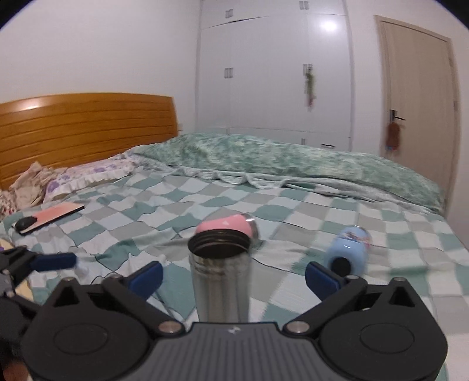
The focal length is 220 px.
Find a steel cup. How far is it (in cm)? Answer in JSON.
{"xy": [220, 275], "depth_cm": 19.0}
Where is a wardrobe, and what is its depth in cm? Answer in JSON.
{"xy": [273, 73], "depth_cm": 184.8}
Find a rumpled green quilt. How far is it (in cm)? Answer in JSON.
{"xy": [293, 164], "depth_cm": 94.2}
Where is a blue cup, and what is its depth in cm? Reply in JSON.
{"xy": [349, 252], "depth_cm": 33.6}
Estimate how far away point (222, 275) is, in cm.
19.0
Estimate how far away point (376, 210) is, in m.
0.673
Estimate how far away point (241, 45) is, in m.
1.854
